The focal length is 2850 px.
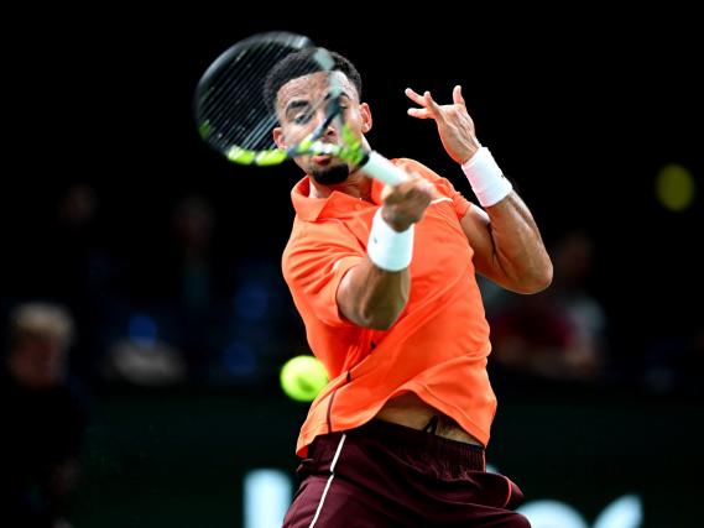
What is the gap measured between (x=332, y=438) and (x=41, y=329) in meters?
5.18

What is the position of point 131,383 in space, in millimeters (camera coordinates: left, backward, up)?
(1104, -14295, -601)

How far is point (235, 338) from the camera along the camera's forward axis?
16.0 meters

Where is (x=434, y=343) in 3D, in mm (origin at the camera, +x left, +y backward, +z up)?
(-232, -7996, -222)

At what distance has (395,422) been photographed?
26.1 ft

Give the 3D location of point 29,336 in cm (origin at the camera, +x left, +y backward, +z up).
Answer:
(148, -1305, -33)

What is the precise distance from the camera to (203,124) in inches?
323

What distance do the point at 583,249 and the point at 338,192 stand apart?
26.7 feet

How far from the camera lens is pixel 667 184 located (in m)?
21.6

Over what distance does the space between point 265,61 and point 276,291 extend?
8.50 metres

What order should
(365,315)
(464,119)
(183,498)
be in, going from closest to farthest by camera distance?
(365,315) < (464,119) < (183,498)

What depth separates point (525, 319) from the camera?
15.6 metres

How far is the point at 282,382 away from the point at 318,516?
663 centimetres

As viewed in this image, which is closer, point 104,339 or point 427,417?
point 427,417

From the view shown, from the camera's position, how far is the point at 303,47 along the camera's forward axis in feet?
26.7

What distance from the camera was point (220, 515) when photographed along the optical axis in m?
14.1

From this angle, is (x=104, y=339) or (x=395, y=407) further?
(x=104, y=339)

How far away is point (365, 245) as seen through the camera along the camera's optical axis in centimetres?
810

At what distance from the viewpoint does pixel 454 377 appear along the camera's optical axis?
26.1 feet

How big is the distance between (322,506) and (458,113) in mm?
1417

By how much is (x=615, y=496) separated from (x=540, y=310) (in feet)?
4.45

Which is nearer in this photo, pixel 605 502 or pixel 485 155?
pixel 485 155

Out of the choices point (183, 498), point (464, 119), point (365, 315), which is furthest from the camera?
point (183, 498)
